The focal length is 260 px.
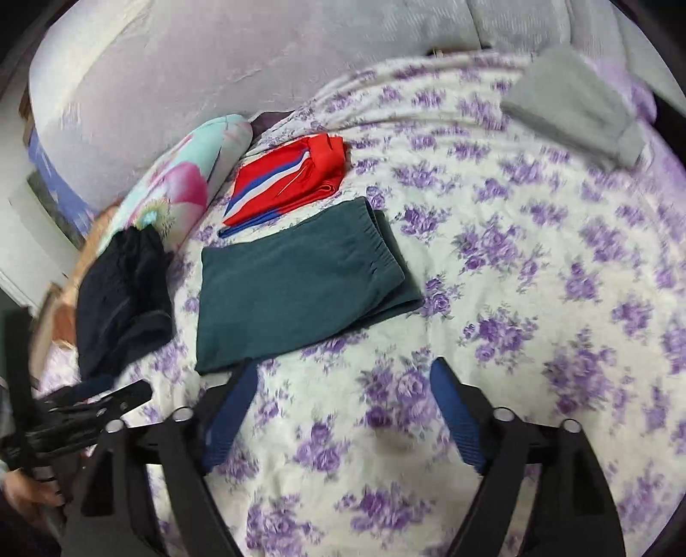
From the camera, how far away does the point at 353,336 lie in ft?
0.761

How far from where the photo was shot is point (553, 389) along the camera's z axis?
0.148 metres

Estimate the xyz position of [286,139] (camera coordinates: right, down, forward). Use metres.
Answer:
(-0.124, -0.326, 0.491)

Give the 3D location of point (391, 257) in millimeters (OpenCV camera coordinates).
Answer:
(40, -29, 221)

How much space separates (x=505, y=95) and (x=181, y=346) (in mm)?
650

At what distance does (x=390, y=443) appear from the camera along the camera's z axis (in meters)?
0.172

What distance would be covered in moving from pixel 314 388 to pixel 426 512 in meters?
0.140

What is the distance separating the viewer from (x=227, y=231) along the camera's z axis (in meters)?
0.408

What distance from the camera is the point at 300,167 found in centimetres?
40.6

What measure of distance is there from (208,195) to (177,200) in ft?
0.274

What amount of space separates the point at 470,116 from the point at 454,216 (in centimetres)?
24.1

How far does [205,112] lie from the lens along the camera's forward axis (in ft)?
1.723

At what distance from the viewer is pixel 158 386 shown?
279 mm

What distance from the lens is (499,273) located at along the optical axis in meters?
0.218

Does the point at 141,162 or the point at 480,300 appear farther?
the point at 141,162

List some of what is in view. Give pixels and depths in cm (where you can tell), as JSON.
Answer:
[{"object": "teal pants", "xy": [300, 279], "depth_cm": 26.3}, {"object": "grey garment", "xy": [575, 107]}]

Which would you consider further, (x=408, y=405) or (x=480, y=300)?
(x=480, y=300)

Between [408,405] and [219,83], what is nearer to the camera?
[408,405]
